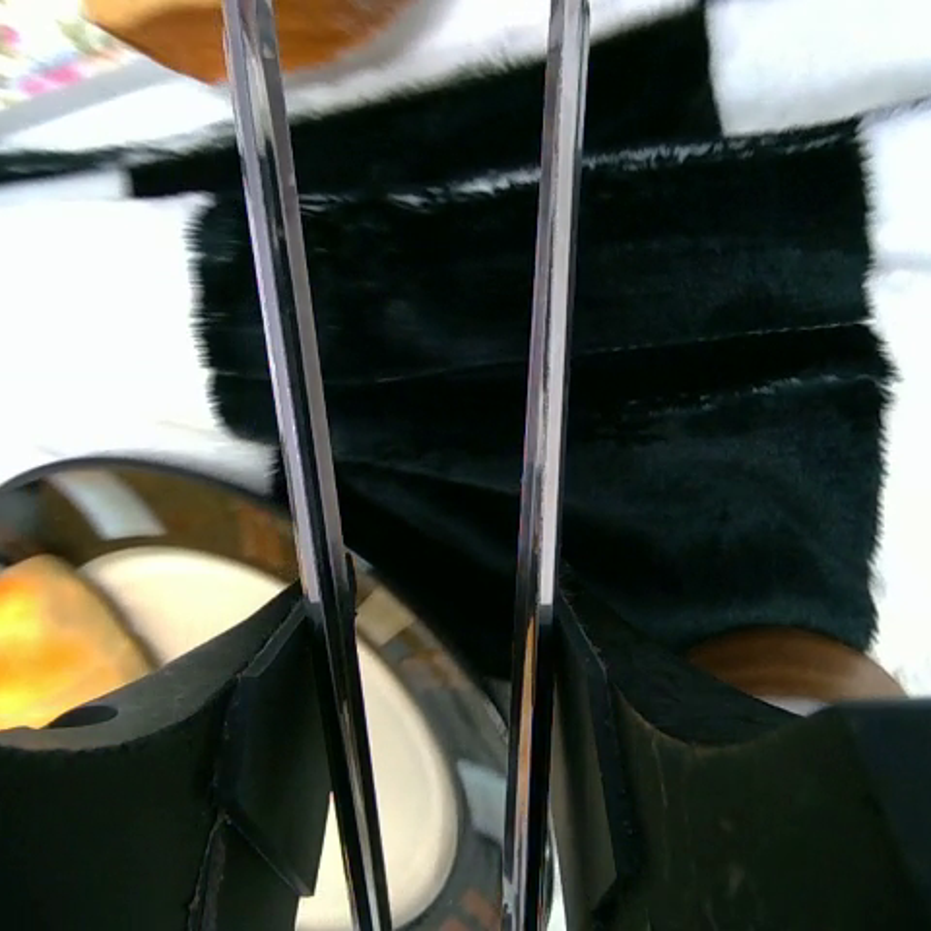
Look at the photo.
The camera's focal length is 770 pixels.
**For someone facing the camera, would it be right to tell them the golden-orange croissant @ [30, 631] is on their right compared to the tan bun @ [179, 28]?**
yes

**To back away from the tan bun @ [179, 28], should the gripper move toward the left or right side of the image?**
right

